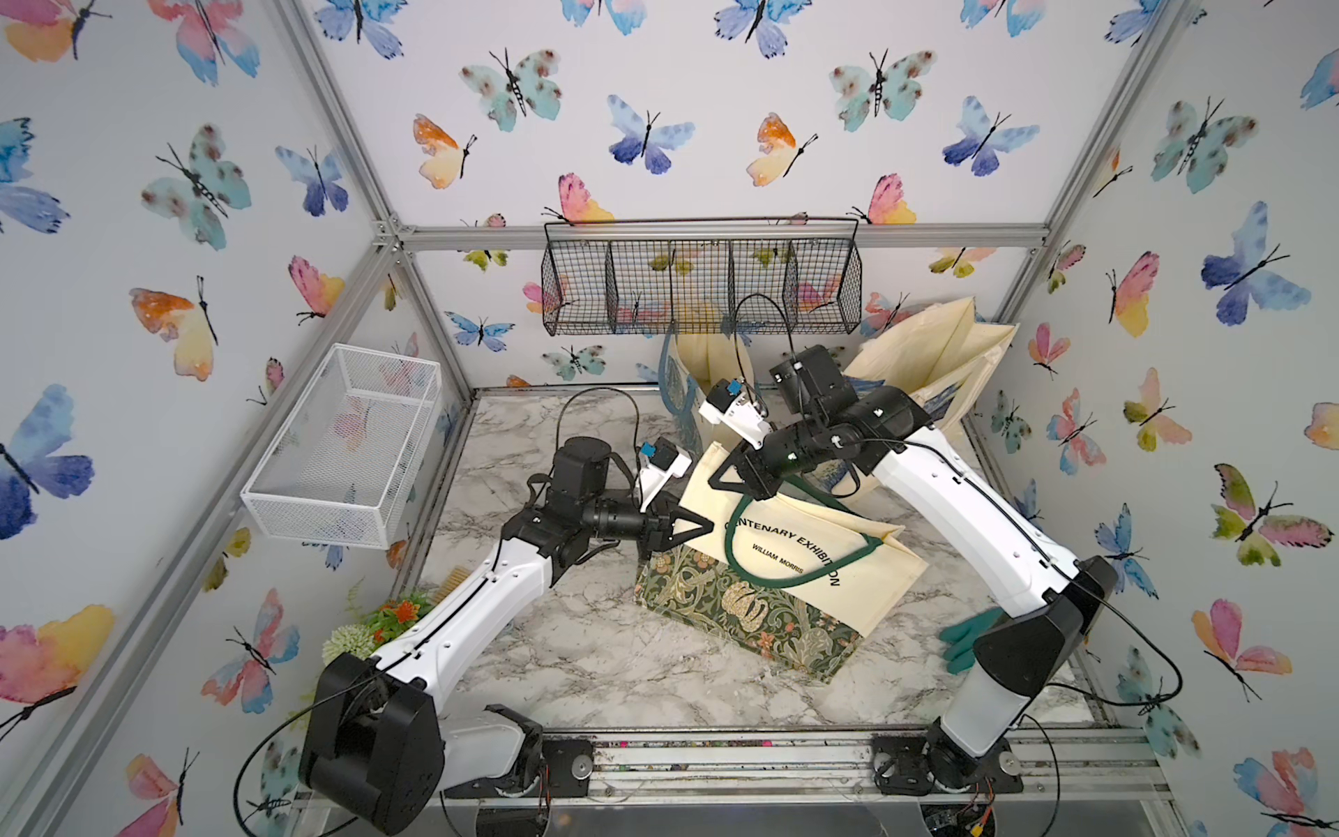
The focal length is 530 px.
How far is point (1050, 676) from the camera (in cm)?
44.6
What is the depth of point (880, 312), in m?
1.119
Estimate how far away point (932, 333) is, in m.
1.002
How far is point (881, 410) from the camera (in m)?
0.519
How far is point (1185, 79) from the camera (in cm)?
75.6
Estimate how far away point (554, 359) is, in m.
1.220
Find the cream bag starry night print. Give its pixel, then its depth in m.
(945, 345), 1.072 m
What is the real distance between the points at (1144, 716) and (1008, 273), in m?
0.785
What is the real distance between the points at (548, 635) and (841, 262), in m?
0.839
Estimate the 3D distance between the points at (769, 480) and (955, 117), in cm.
67.8
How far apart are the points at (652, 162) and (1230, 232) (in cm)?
79.6
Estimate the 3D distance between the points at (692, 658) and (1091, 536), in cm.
69.5
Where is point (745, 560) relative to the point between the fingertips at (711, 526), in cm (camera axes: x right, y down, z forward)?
5.0, 5.3, 3.1
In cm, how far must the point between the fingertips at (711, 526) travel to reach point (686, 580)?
8.2
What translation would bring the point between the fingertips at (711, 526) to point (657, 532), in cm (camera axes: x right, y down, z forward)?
-6.9, -0.4, -6.6
